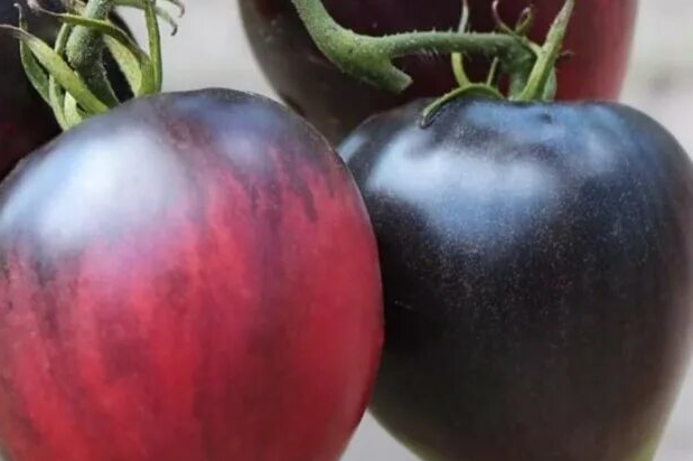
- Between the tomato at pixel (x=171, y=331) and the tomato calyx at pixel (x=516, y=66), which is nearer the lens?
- the tomato
